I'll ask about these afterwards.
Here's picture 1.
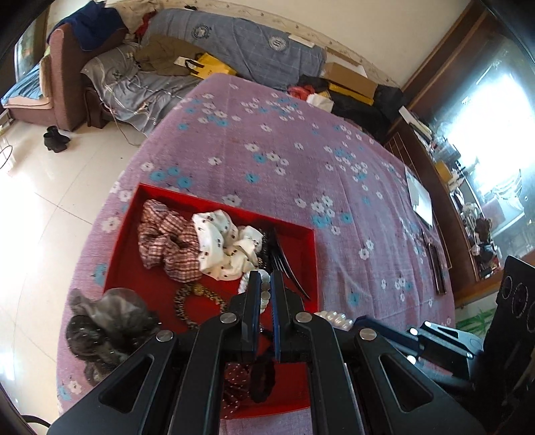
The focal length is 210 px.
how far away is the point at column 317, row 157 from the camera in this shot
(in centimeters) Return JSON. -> {"value_cm": 43.5}
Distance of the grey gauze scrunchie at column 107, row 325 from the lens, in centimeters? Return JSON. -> {"value_cm": 11.0}
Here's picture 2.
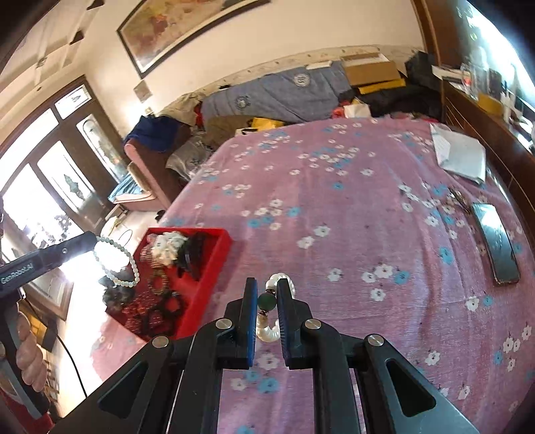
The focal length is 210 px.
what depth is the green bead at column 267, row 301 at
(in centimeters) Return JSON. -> {"value_cm": 11.7}
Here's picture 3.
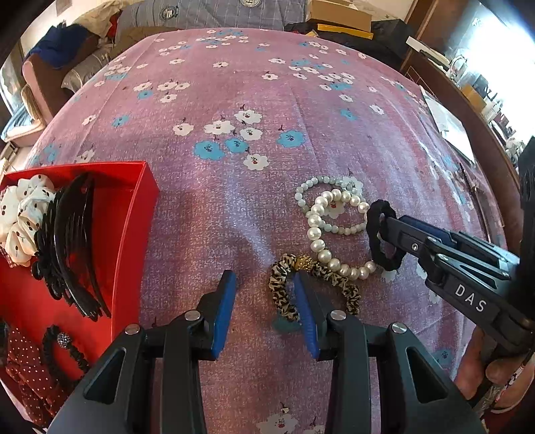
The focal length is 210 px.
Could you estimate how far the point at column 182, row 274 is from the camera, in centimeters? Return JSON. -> {"value_cm": 12.3}
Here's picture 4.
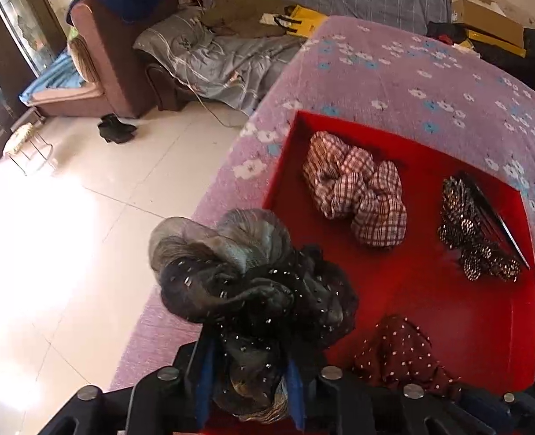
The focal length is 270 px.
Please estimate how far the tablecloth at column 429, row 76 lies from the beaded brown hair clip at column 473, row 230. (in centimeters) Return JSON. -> {"value_cm": 32.5}
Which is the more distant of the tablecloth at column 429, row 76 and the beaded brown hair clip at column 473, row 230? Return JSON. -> {"value": "tablecloth"}
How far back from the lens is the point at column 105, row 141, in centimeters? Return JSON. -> {"value_cm": 152.5}
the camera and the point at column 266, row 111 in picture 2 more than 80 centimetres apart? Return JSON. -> {"value": true}
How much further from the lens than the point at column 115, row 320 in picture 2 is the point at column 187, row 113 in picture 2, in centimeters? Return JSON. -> {"value_cm": 144.5}
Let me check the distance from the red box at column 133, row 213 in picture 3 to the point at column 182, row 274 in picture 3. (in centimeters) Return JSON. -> {"value_cm": 5.0}
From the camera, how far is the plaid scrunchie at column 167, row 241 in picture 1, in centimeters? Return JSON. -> {"value_cm": 19.1}
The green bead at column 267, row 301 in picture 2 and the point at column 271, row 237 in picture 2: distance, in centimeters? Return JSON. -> {"value_cm": 24.2}
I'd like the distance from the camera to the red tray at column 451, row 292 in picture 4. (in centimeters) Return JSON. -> {"value_cm": 16.5}
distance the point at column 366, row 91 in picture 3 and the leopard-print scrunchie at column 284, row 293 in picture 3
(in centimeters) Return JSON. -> {"value_cm": 34.2}
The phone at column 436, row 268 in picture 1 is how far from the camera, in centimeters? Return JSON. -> {"value_cm": 44.7}
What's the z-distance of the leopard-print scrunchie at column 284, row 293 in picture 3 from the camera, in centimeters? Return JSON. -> {"value_cm": 12.5}
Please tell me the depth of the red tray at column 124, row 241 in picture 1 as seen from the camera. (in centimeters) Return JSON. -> {"value_cm": 18.4}
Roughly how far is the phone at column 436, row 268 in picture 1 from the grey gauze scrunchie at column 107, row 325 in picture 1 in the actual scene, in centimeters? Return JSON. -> {"value_cm": 72.0}
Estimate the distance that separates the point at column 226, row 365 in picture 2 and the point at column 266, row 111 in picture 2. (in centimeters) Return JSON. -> {"value_cm": 177.5}
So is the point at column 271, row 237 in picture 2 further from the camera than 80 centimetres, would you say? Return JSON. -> {"value": false}
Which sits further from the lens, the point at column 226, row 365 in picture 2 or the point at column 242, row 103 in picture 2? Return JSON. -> {"value": "point at column 242, row 103 in picture 2"}
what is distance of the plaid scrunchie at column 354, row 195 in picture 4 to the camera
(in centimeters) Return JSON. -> {"value_cm": 17.4}
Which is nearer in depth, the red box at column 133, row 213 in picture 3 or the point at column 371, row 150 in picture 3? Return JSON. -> {"value": "red box at column 133, row 213 in picture 3"}
